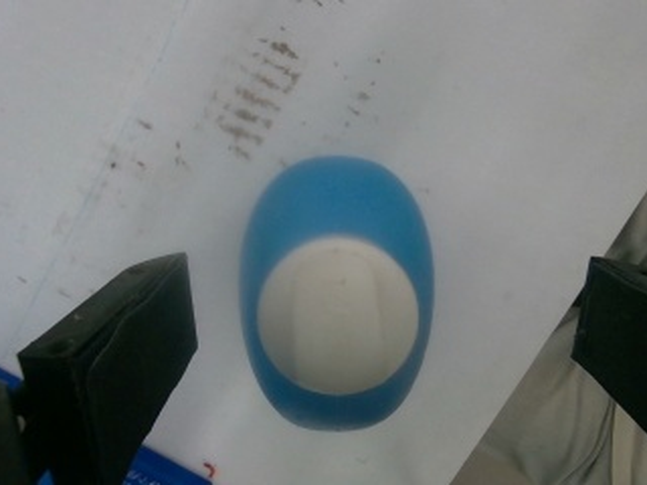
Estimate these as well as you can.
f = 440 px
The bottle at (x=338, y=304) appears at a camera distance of 7.9 centimetres.
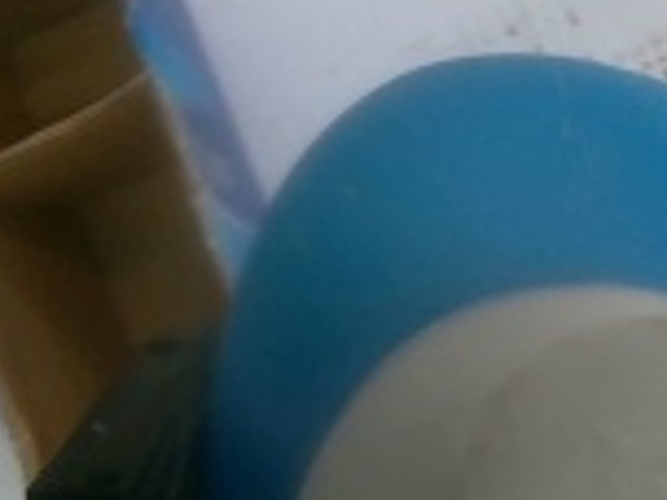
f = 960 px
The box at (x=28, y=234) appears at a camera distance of 43.0 centimetres.
